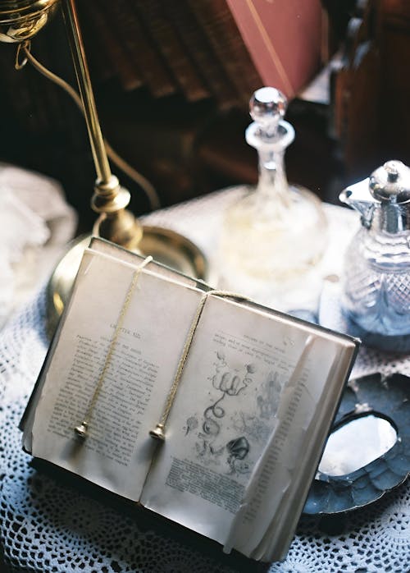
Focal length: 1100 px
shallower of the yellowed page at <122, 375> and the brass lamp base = yellowed page
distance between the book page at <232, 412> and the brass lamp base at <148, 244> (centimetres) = 30
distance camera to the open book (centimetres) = 94
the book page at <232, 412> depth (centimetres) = 93
